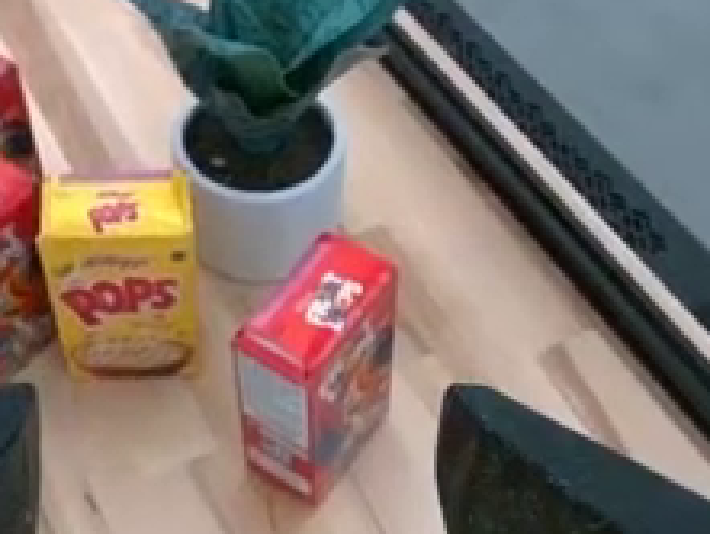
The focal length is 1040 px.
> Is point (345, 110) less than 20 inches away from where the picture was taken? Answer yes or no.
no
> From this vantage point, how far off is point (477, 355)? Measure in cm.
About 59.9 centimetres.
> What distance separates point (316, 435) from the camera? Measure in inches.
Maybe 18.8 inches.
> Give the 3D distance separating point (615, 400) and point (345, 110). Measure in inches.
Straight line: 9.9 inches.
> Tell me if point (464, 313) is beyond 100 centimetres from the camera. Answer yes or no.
no
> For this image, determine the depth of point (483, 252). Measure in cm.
Roughly 64.1 centimetres from the viewpoint.
